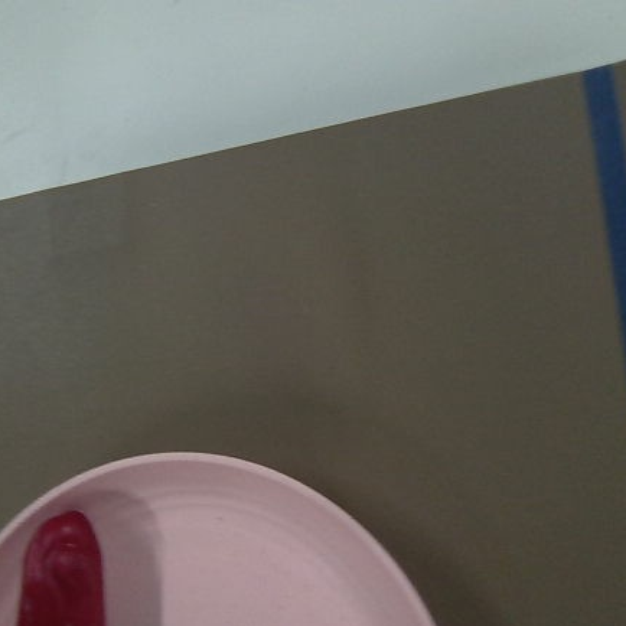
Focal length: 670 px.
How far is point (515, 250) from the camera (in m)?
0.247
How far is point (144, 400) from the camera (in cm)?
27.9
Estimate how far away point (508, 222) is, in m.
0.249
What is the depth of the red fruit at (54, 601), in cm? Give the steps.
Physical size ≈ 2.9 cm
Opposite edges: (20, 601), (103, 601)
Apparent size = 103 − 20 = 83 px
Depth = focal length × physical size / apparent size = 670 × 2.9 / 83 = 23.4 cm
